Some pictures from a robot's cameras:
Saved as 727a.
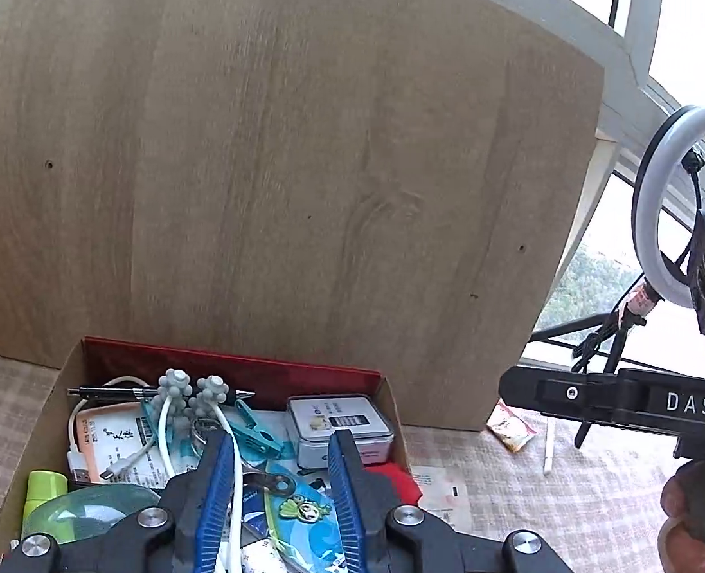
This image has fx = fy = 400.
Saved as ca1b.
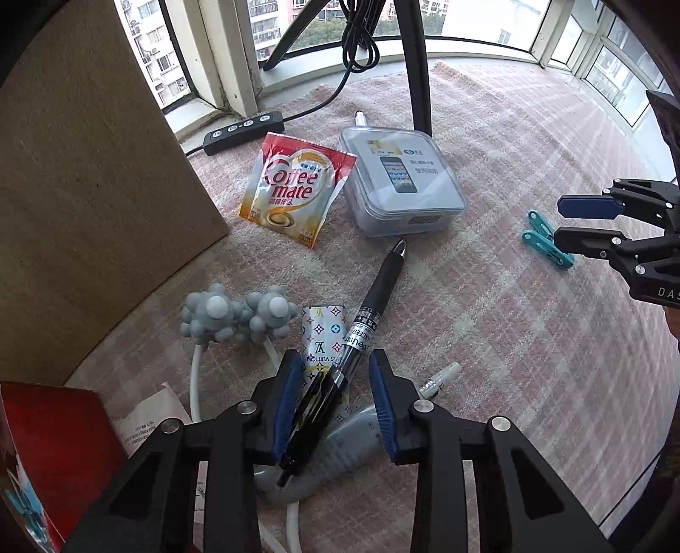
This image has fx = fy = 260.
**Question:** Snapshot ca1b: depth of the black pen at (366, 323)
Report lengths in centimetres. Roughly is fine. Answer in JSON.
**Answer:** {"estimate_cm": 12}

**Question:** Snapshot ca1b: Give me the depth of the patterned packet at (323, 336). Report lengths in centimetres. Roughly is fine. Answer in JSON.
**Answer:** {"estimate_cm": 12}

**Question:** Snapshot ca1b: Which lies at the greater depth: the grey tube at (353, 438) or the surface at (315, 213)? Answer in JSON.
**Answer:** {"estimate": "surface at (315, 213)"}

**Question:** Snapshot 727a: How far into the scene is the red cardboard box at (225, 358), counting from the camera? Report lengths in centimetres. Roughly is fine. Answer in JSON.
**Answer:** {"estimate_cm": 28}

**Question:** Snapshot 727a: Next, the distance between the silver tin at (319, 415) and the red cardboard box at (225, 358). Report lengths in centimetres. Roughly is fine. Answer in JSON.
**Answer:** {"estimate_cm": 8}

